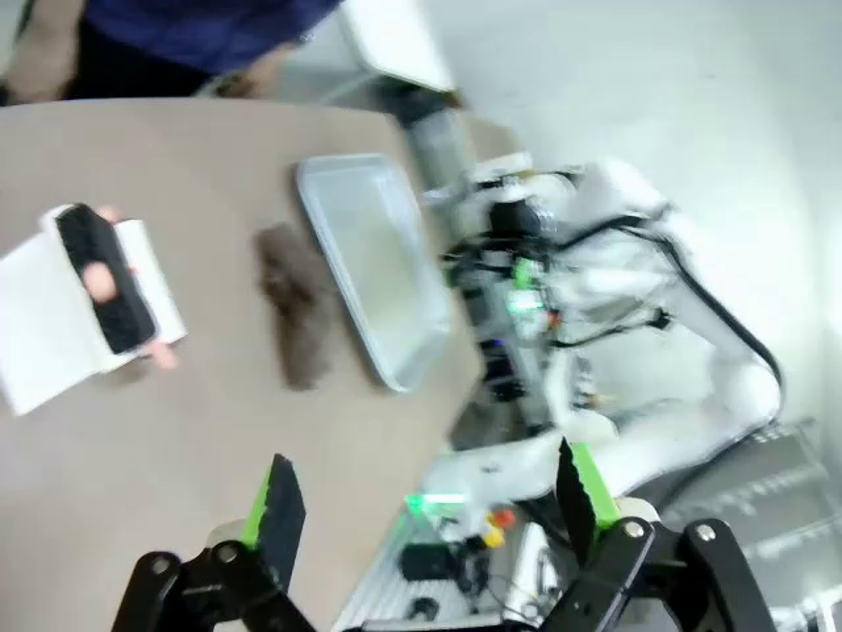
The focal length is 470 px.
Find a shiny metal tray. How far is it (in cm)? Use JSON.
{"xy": [361, 204], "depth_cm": 75.2}
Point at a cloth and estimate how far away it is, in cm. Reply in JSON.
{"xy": [296, 277], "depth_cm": 53.2}
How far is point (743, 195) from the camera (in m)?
2.898
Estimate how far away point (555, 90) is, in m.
3.215
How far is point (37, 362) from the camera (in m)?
0.241
